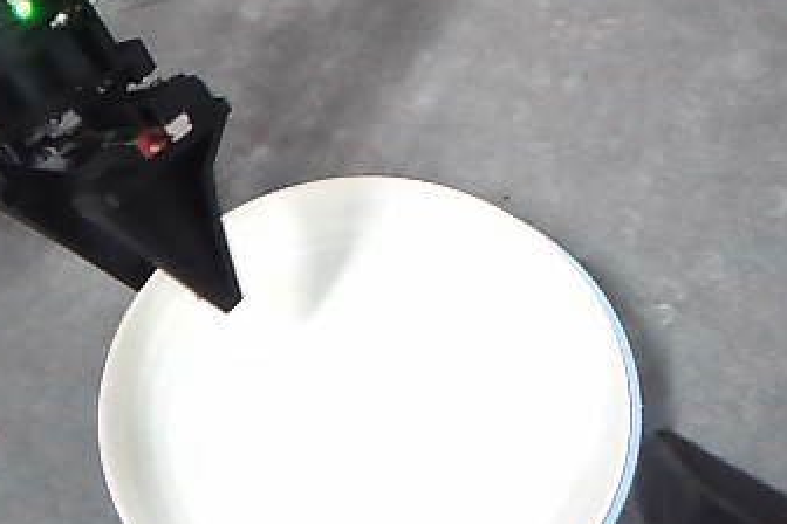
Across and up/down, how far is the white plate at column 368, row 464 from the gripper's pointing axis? right: 4.6 centimetres / down: 17.1 centimetres
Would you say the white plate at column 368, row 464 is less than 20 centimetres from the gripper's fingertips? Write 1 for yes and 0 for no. 0
